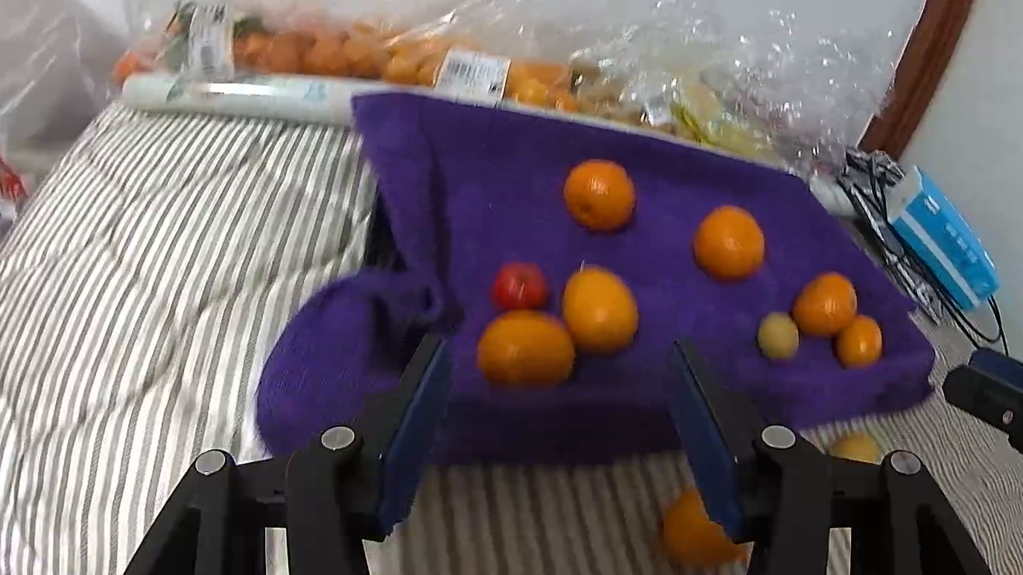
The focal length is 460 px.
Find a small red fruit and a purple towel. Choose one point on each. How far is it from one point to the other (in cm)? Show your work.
Small red fruit: at (519, 286), depth ~ 19.6 cm
Purple towel: at (492, 176), depth ~ 28.0 cm
Offset across the image ~ 6.2 cm
Depth offset = 28.0 - 19.6 = 8.4 cm
Straight-line distance = sqrt(offset across the image**2 + depth offset**2) = sqrt(6.2**2 + 8.4**2) = 10.4 cm
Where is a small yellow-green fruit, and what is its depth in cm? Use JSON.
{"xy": [778, 334], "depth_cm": 21.9}
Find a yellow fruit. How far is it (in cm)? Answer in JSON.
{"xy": [854, 448], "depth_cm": 17.3}
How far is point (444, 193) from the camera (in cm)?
25.3
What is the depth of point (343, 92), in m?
0.27
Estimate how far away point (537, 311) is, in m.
0.20
